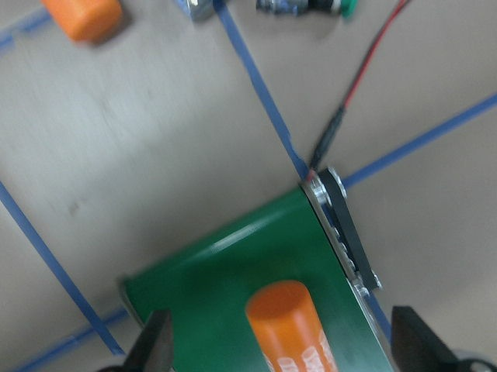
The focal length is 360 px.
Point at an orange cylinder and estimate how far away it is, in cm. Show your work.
Pixel: (282, 315)
Opposite edges: (259, 344), (320, 321)
Size in pixels = sqrt((320 - 259)^2 + (344 - 321)^2) = 65 px
True size ≈ 4.6 cm
Depth = focal length * true size / size in pixels = 360 * 4.6 / 65 = 25.5 cm
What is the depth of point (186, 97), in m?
0.309
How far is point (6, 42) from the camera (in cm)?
28.8
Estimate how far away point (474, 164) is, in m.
0.344
